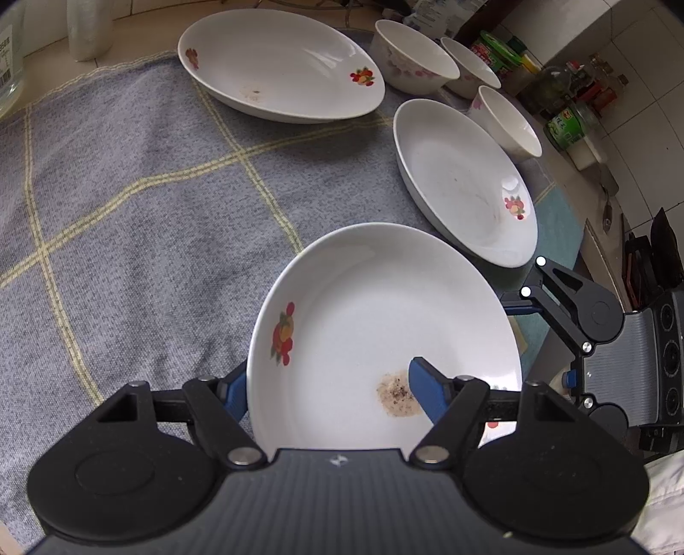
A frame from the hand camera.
> Which of these is closer to the viewer: pixel (85, 153) or pixel (103, 342)?
pixel (103, 342)
> What's the depth of the grey checked cloth at (128, 205) in this frame (cm)? Round it. Spell it out.
fifteen centimetres
> How far is the white plate at (376, 325) from where the picture was taken (cm)? Round it. Spell it out.
nineteen centimetres
> Which would the camera see as farther away: pixel (461, 264) or pixel (185, 202)?
pixel (461, 264)
> How much distance separates the camera from pixel (277, 249) (cm)? Round it. Spell it out.
nineteen centimetres
> From this vantage point, how far off is pixel (269, 200) (cm)? Round it. Spell it out.
twenty centimetres
> Tell me if pixel (249, 250) is nearer to the camera than 38 centimetres.
yes
